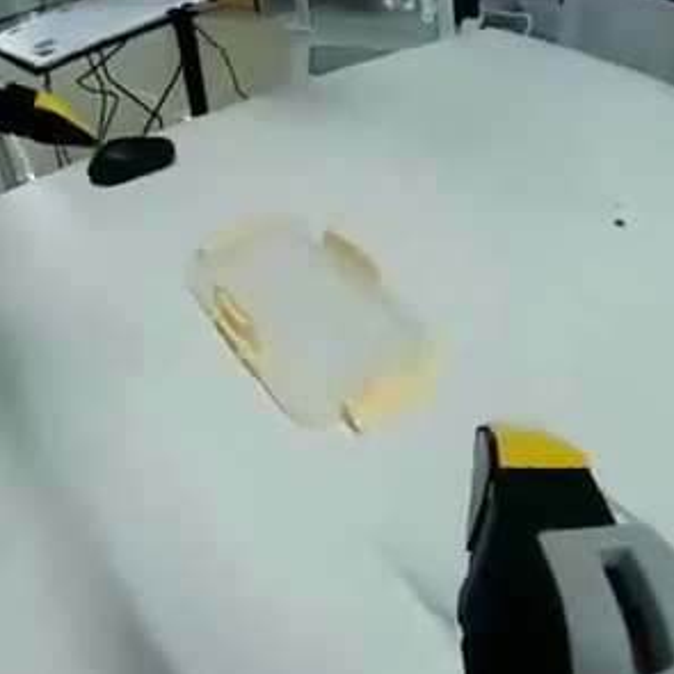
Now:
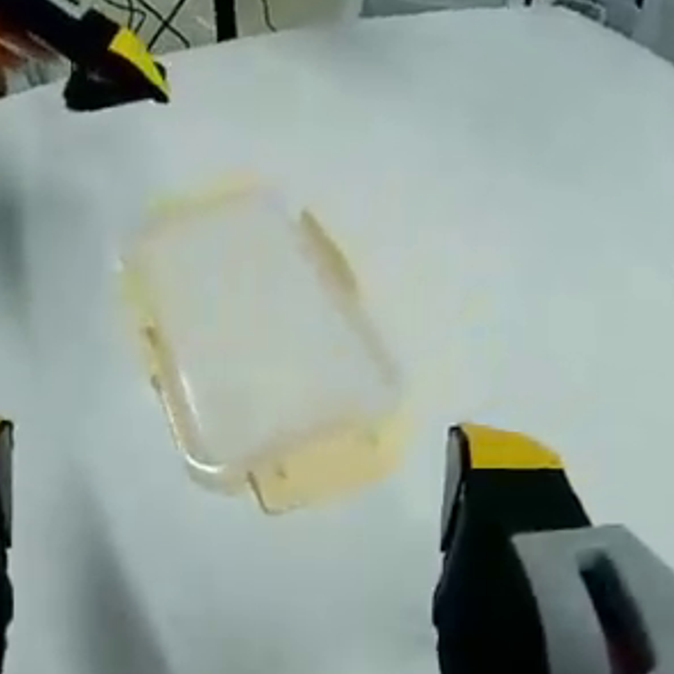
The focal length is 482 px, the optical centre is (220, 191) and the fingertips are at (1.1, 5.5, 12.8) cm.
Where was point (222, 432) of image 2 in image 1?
[307, 390]
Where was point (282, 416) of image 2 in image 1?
[347, 371]
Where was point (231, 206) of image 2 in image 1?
[266, 238]
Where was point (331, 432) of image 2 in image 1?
[387, 375]
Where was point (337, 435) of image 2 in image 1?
[391, 376]
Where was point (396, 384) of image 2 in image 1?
[425, 335]
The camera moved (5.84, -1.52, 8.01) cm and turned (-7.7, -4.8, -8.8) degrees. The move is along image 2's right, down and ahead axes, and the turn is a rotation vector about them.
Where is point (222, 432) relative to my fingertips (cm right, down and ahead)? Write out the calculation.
Same point in image 1: (307, 390)
Lens distortion: large, but it has little effect on this depth
Without the rotation = (307, 390) rotated by (7.7, 4.8, 8.8) degrees = (318, 334)
Parallax in y = 334 - 432 = -98 px
Pixels from centre = 334 - 191 = 143 px
Depth = (focal length * move down - pixels from centre * move ahead) / parallax = (482 * (-1.52) - 143 * 8.01) / (-98) = (-732.64 - 1145.43) / (-98) = -1878.07 / (-98) = 19.2 cm
Right of the camera: about 0.1 cm
Down from the camera: about 10.6 cm
Offset = (right, down, depth) - fingertips = (0.1, 10.6, 19.2) - (1.1, 5.5, 12.8) = (-1.0, 5.1, 6.4) cm
Between the fingers? no
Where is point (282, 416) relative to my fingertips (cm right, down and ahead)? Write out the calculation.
Same point in image 1: (347, 371)
Lens distortion: large, but it has little effect on this depth
Without the rotation = (347, 371) rotated by (7.7, 4.8, 8.8) degrees = (361, 323)
Parallax in y = 323 - 416 = -93 px
Pixels from centre = 323 - 191 = 132 px
Depth = (focal length * move down - pixels from centre * move ahead) / parallax = (482 * (-1.52) - 132 * 8.01) / (-93) = (-732.64 - 1057.32) / (-93) = -1789.96 / (-93) = 19.2 cm
Right of the camera: about 2.7 cm
Down from the camera: about 9.8 cm
Offset = (right, down, depth) - fingertips = (2.7, 9.8, 19.2) - (1.1, 5.5, 12.8) = (1.6, 4.3, 6.4) cm
Between the fingers? no
